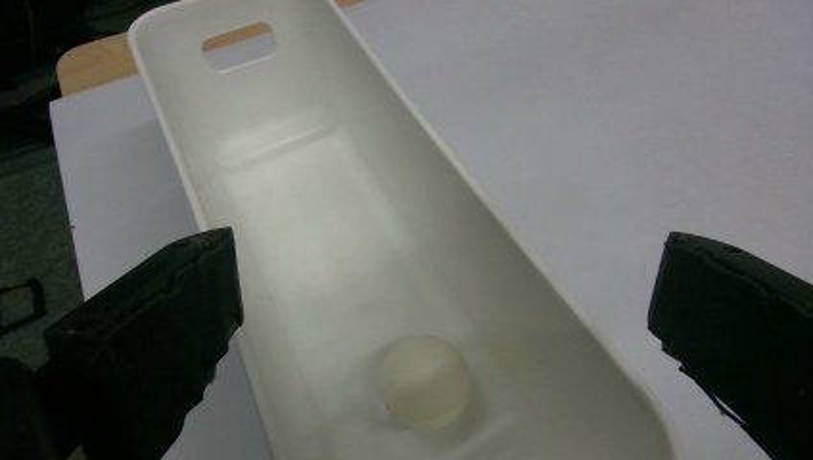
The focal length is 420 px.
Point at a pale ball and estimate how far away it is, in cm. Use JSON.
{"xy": [422, 380], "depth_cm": 19.8}
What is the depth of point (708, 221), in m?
0.256
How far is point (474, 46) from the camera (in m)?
0.340
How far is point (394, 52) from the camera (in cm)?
33.7
